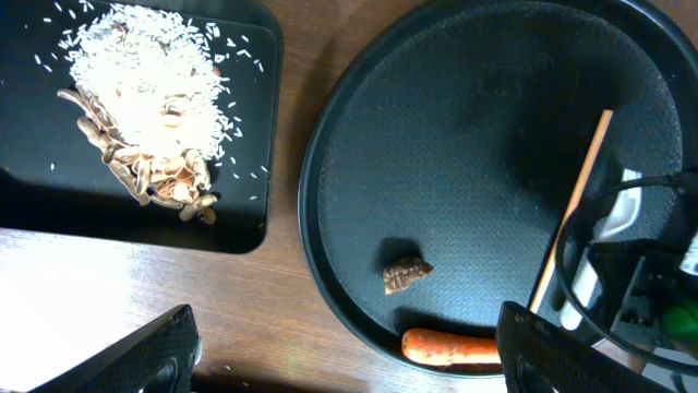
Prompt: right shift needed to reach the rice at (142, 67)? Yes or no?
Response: no

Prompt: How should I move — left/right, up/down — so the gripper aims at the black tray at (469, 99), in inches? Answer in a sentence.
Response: The end effector points straight at the black tray at (469, 99) after shifting 3.9 inches to the right and 0.6 inches up.

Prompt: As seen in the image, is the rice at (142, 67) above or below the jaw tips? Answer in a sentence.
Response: The rice at (142, 67) appears above the jaw tips in the image.

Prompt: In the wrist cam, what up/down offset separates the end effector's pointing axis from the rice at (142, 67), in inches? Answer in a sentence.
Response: Viewed through the wrist-mounted camera, the rice at (142, 67) is displaced vertically from the gripper's boresight by 1.7 inches up.

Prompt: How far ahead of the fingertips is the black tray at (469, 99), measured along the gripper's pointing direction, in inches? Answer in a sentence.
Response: Counting only the direction the gripper points, the black tray at (469, 99) is ahead of the jaw tips by 9.1 inches.

